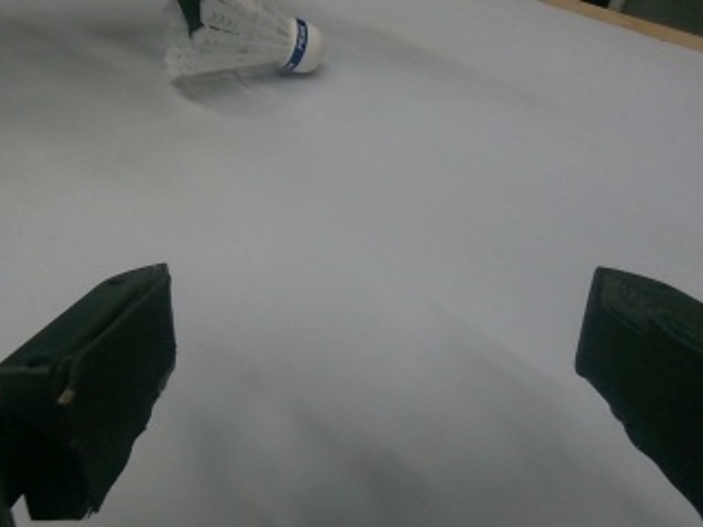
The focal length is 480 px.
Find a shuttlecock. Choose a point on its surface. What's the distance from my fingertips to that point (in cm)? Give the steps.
Where the fingertips would meet: at (364, 291), depth ≈ 11.2 cm
Shuttlecock: at (240, 42), depth ≈ 24.0 cm
Forward = object depth - fingertip depth = 24.0 - 11.2 = 12.8 cm
Right of the fingertips ≈ -5.2 cm
Down from the fingertips ≈ -11.8 cm
Distance = √(forward² + right² + down²) = √(12.8² + (-5.2)² + (-11.8)²) = 18.2 cm
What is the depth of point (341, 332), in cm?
15.7
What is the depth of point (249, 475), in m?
0.126
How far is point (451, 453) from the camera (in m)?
0.133
